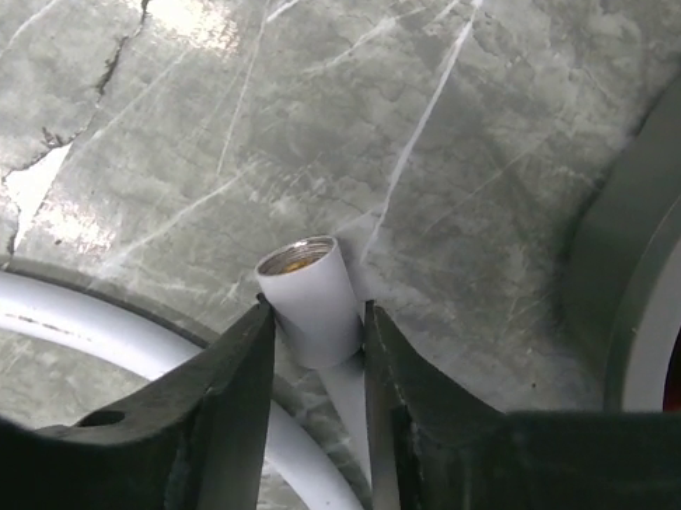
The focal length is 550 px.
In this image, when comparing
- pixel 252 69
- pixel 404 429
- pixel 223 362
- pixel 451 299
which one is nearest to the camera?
pixel 404 429

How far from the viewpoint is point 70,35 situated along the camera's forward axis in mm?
130

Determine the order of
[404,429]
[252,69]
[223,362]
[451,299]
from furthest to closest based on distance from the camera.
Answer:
[451,299]
[252,69]
[223,362]
[404,429]

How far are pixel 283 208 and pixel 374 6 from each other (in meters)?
0.056

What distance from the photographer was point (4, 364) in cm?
15.2

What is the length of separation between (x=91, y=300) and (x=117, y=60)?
0.062 meters

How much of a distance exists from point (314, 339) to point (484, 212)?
0.059 metres

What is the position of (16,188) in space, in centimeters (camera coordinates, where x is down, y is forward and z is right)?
(-1.7, 13.9, -8.3)

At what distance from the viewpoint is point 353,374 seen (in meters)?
0.159

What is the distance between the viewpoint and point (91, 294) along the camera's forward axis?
0.150 metres

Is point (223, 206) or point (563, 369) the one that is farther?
point (563, 369)

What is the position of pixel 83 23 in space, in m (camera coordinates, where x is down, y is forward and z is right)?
(-0.055, 0.130, -0.062)

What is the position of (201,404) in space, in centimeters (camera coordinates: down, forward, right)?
(2.2, 8.2, -2.1)

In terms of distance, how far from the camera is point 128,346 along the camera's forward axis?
143 mm

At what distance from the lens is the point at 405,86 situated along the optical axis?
0.142 m

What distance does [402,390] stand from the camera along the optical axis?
0.089 m

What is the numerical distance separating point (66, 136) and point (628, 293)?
0.434 ft

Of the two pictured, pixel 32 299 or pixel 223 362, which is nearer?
pixel 223 362

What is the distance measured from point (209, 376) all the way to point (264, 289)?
5.1 cm

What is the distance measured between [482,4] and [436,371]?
9.5 cm

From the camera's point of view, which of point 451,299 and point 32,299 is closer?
point 32,299

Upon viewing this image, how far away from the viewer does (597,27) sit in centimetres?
14.3

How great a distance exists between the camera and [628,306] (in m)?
0.101
